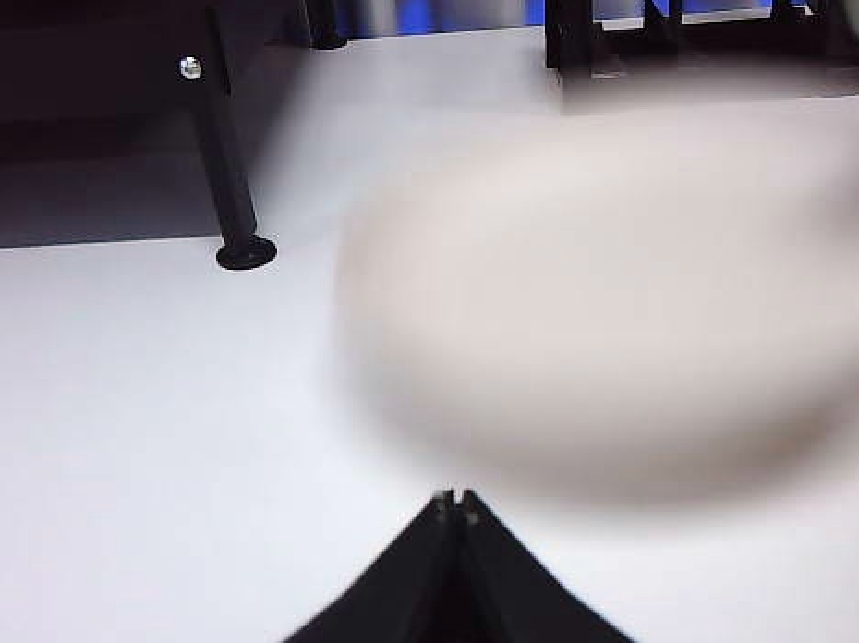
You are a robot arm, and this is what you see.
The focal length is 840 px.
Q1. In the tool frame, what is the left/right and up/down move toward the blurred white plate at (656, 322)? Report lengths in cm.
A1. The sideways and vertical offset from the gripper's axis to the blurred white plate at (656, 322) is 8.1 cm to the right and 3.6 cm down.

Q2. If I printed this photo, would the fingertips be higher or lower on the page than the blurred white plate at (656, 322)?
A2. In the photo, the fingertips appear lower than the blurred white plate at (656, 322).

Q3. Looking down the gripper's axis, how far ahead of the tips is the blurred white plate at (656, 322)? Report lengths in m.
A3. Around 0.206 m to go.

